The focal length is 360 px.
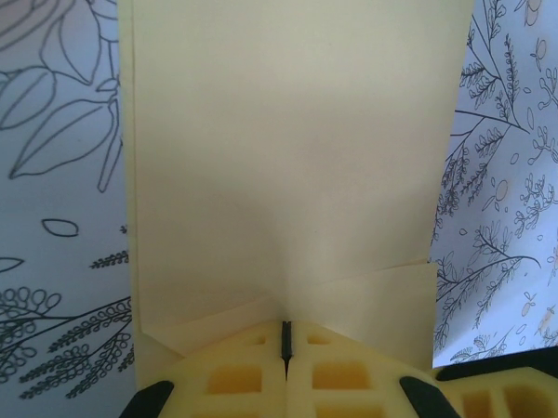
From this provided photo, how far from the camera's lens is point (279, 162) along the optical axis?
8.2cm

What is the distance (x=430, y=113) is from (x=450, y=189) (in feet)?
0.10

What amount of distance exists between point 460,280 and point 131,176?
5.19 inches

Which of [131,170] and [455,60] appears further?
[455,60]

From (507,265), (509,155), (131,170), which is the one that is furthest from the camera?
(507,265)

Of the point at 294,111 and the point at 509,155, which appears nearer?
the point at 294,111

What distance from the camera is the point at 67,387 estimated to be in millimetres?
67

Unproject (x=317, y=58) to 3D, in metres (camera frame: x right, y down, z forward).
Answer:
(0.009, -0.034, 0.081)

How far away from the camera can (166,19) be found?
6.1 centimetres

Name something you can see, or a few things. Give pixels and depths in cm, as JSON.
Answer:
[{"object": "worktop", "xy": [43, 123], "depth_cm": 5.5}]

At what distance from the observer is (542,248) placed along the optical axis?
0.19m

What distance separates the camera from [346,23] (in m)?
0.08

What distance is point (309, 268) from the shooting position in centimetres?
9.5

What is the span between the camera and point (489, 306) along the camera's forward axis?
0.17m

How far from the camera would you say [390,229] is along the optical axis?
0.11 meters

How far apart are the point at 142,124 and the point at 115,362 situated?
4.7cm

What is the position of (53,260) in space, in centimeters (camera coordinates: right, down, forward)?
(-3.8, 0.9, 6.1)

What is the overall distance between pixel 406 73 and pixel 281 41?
4.2cm
